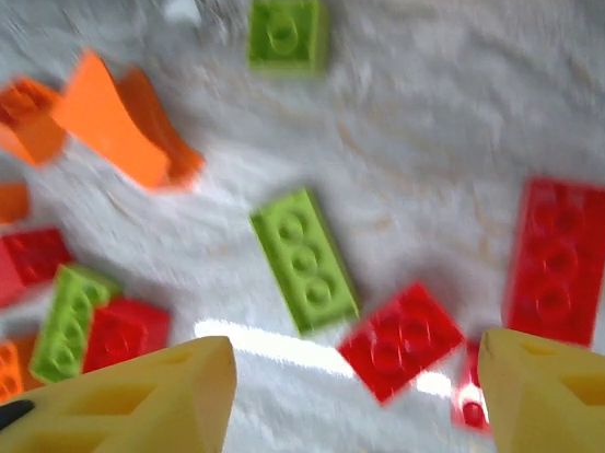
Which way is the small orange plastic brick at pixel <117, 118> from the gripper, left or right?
left
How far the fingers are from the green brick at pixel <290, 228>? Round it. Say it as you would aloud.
eleven centimetres
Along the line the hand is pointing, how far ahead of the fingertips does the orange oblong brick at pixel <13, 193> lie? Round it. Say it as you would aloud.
fourteen centimetres
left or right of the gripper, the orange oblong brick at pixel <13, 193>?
left
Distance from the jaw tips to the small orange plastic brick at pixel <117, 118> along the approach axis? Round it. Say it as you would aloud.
twelve centimetres
